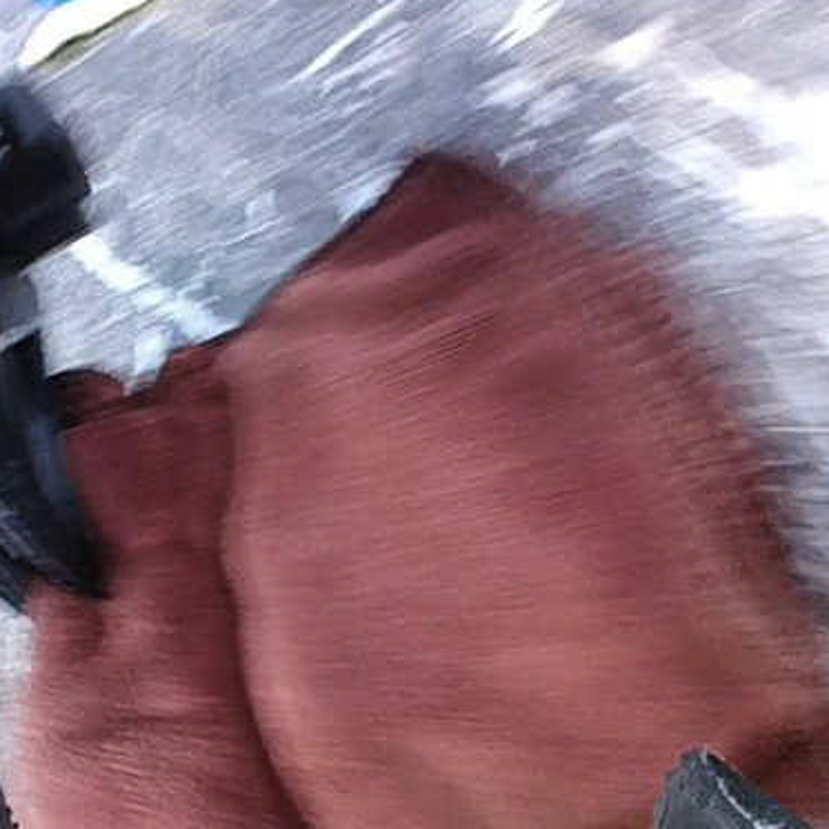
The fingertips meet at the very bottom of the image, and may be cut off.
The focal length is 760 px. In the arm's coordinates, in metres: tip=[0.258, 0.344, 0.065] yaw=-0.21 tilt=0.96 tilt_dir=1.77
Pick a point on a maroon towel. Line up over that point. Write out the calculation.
Maroon towel: at (436, 530)
Where the gripper would land: (437, 788)
Offset right in the picture: about 0.001 m
Offset up in the picture: about 0.049 m
Picture right, in the arm's axes = (cos(yaw), sin(yaw)) = (cos(-0.21), sin(-0.21)) = (0.978, -0.208)
Picture up, in the arm's axes = (-sin(yaw), cos(yaw)) = (0.208, 0.978)
Move = offset right * picture right + offset up * picture up = 0.001 * (0.978, -0.208) + 0.049 * (0.208, 0.978) = (0.011, 0.048) m
Target = tip + move = (0.258, 0.344) + (0.011, 0.048) = (0.269, 0.392) m
Length of the move = sqrt(0.011^2 + 0.048^2) = 0.049 m
Already lined up (within 0.02 m)? 0.049 >= 0.02, so no
